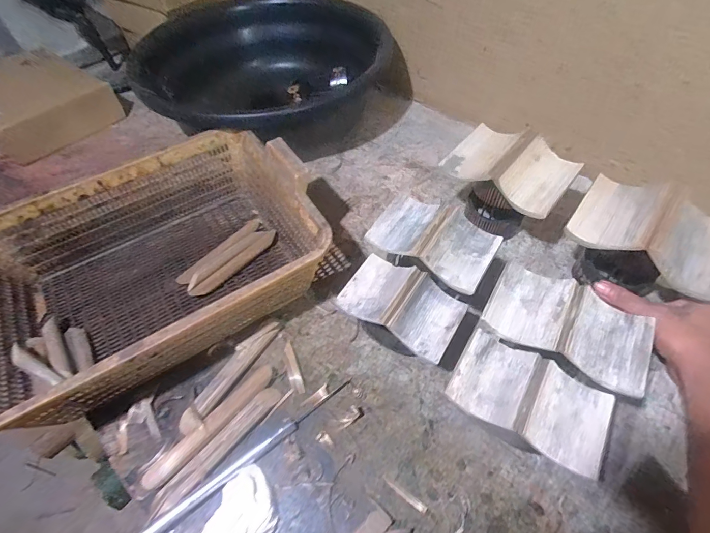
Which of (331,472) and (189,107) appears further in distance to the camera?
(189,107)

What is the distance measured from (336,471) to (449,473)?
11.3 cm

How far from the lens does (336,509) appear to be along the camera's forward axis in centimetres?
36.1

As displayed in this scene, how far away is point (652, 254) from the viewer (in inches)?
15.08

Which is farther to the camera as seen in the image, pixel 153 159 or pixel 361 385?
pixel 153 159

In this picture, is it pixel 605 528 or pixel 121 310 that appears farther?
pixel 121 310

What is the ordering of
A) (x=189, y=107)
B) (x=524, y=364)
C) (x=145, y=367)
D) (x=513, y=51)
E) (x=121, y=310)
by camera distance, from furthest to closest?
(x=189, y=107), (x=513, y=51), (x=121, y=310), (x=145, y=367), (x=524, y=364)

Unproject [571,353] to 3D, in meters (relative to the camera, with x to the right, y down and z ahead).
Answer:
(0.186, 0.075, 0.323)

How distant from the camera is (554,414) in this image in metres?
0.348

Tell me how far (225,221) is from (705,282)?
24.25 inches

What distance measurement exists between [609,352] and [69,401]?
508mm

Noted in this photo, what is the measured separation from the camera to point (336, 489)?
0.371 meters

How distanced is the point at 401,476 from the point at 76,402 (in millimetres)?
336

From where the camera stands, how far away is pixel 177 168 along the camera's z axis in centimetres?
53.7

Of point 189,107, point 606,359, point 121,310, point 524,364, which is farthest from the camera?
point 189,107

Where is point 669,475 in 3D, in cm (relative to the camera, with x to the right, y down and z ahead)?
(31.1, 20.7, 37.1)

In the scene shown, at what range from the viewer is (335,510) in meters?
0.360

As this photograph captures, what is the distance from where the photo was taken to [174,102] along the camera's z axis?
31.03 inches

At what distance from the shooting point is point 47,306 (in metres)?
0.476

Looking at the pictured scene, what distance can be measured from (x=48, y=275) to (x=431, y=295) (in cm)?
51.0

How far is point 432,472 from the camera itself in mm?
379

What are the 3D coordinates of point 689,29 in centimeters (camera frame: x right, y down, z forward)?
(39.6, -28.1, 44.3)

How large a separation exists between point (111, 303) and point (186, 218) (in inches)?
6.40
